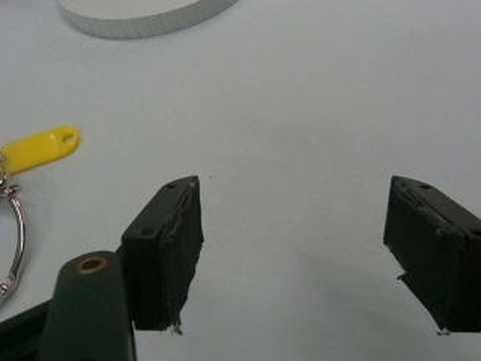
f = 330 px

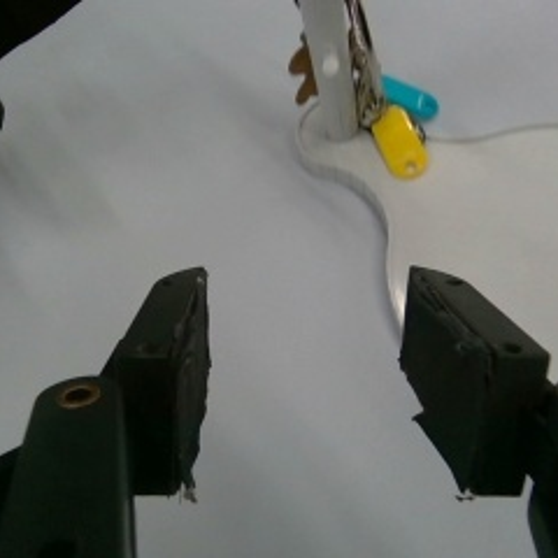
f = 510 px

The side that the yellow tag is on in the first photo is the left.
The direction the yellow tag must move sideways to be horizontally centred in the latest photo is left.
